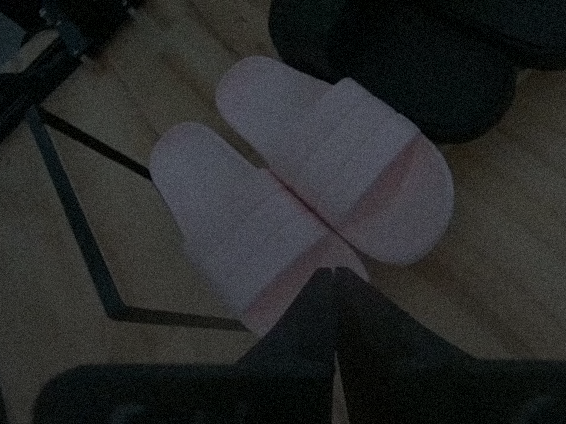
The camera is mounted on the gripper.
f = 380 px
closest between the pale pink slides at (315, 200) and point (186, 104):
The pale pink slides at (315, 200).
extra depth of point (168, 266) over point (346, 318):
0.34 meters.
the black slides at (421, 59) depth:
0.30 meters.
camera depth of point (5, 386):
0.46 meters.
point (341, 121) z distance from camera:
0.27 meters.
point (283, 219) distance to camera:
0.27 meters.
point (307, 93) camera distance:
0.33 meters.
